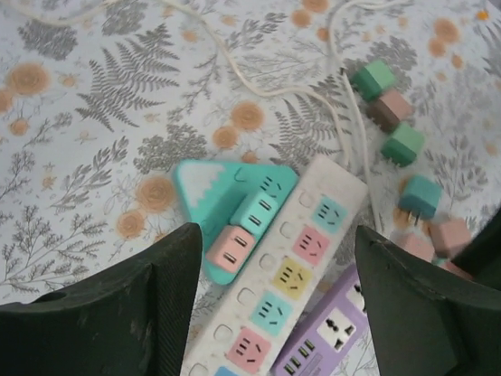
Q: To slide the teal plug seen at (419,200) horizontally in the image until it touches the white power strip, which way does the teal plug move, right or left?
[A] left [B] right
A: [A] left
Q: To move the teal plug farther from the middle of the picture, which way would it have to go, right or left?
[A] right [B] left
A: [A] right
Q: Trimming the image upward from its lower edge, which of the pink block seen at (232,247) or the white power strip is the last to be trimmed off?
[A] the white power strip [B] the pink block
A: [B] the pink block
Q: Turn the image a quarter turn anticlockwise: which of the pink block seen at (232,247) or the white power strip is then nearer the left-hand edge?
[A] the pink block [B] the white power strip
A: [A] the pink block
